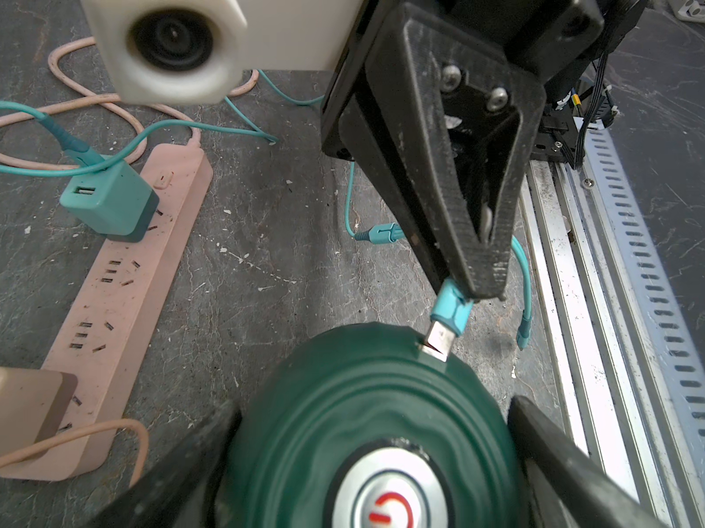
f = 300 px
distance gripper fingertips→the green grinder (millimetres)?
31 mm.

